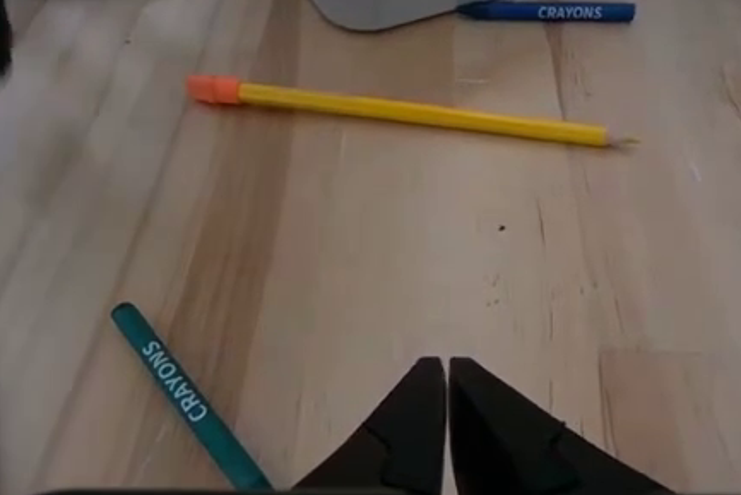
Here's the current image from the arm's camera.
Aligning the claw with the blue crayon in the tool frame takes six centimetres right and nine centimetres up.
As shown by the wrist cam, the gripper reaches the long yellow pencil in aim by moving up.
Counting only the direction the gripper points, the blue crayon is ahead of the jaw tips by twenty-one centimetres.
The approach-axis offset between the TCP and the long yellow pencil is fifteen centimetres.
